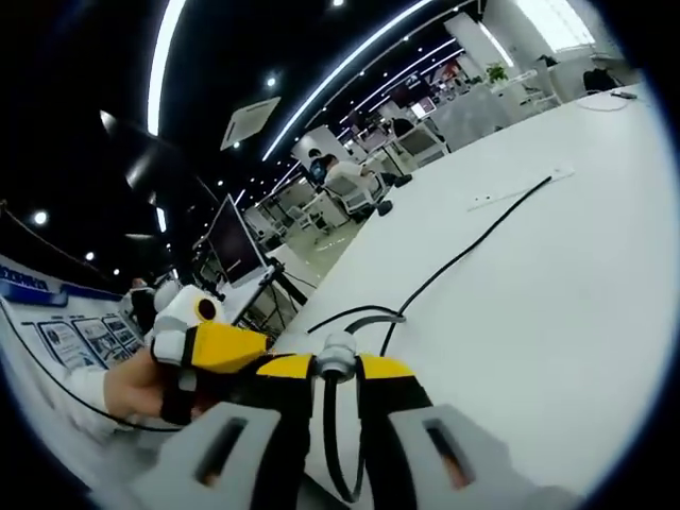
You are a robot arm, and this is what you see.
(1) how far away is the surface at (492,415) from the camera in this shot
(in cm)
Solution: Close to 13.4 cm.
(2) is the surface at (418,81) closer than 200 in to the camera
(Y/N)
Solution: Y
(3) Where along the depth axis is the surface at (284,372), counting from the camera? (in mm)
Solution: Approximately 90 mm.
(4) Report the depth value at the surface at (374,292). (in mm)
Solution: Around 465 mm.
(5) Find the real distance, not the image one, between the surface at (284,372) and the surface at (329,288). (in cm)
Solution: Estimated: 54.3 cm.
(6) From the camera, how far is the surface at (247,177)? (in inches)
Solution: Estimated at 204.8 in.
